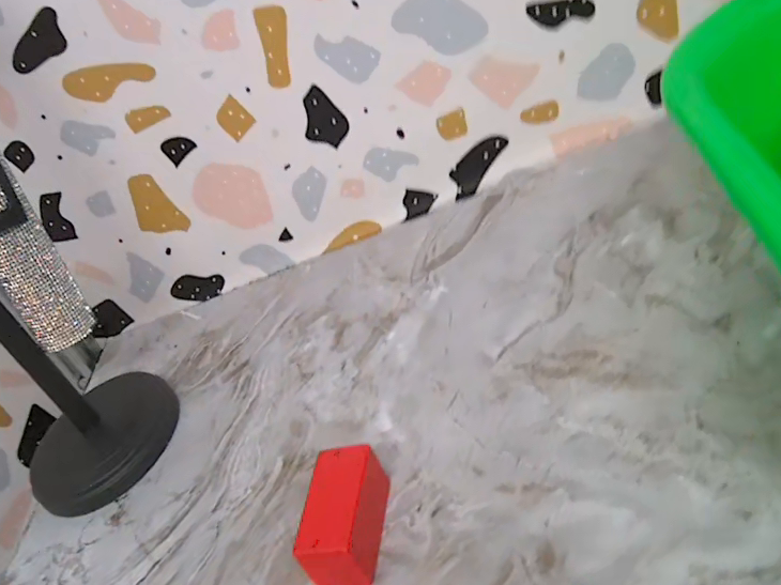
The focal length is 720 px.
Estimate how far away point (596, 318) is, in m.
0.38
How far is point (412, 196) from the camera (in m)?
0.53
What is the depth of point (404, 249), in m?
0.49
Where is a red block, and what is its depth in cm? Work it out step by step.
Location: (350, 482)
Edges: (304, 510), (382, 523)
Size in pixels = √((382 - 304)² + (523 - 510)²) = 79 px
Real size ≈ 3.6 cm
Distance = focal length · real size / size in pixels = 720 · 3.6 / 79 = 32.8 cm
